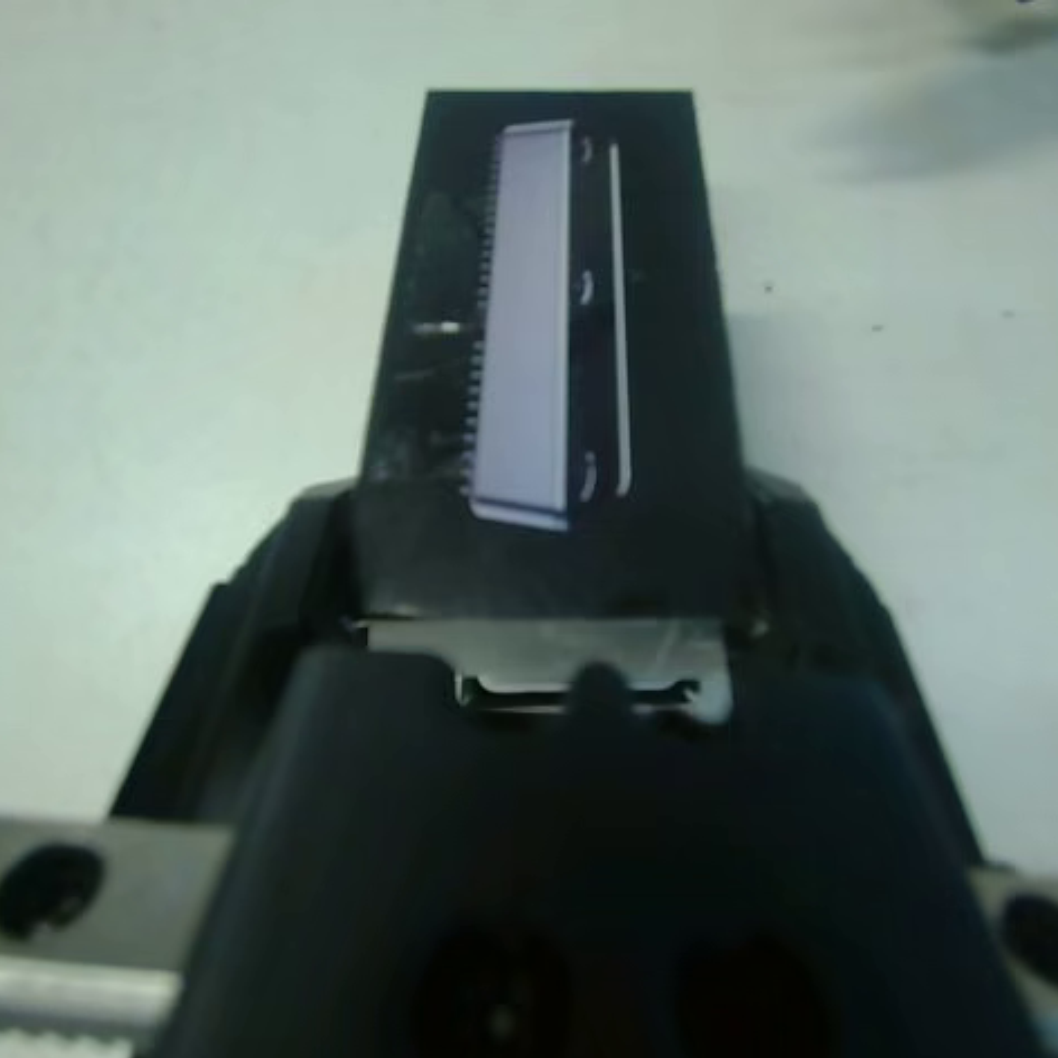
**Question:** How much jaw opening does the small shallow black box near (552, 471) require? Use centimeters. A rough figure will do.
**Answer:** 5 cm

